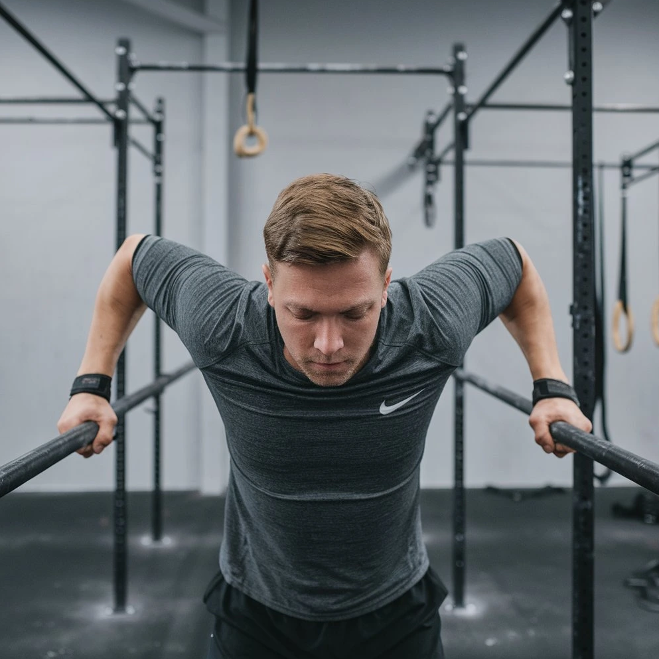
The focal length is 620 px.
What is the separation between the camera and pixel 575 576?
139 cm

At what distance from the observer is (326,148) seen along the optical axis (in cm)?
416

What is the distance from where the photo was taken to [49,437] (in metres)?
3.94

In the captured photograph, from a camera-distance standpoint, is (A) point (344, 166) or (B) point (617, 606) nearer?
(B) point (617, 606)

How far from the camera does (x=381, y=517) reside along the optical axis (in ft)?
3.77

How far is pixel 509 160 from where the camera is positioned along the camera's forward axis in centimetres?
420

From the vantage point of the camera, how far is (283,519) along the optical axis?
1.12 m

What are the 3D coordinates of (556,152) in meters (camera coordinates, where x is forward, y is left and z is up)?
(4.22, -1.54, 1.20)

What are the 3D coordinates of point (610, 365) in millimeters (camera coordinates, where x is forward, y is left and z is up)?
(4233, -1906, -243)

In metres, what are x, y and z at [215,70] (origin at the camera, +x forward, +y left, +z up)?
(2.51, 0.46, 1.04)

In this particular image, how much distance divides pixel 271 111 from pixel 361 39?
788mm

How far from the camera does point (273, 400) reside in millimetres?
1067

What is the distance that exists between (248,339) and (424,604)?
63 cm

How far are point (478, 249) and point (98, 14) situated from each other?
12.3 feet

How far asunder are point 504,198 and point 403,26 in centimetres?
135

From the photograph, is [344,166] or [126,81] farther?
[344,166]

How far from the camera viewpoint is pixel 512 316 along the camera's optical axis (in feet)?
4.46

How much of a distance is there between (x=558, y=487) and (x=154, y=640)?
9.32ft

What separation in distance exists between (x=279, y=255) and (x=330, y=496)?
0.44m

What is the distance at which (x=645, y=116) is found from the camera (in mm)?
4222

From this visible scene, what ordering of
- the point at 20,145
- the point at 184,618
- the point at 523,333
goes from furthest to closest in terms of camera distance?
1. the point at 20,145
2. the point at 184,618
3. the point at 523,333

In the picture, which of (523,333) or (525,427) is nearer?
(523,333)

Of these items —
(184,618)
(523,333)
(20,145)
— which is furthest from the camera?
(20,145)
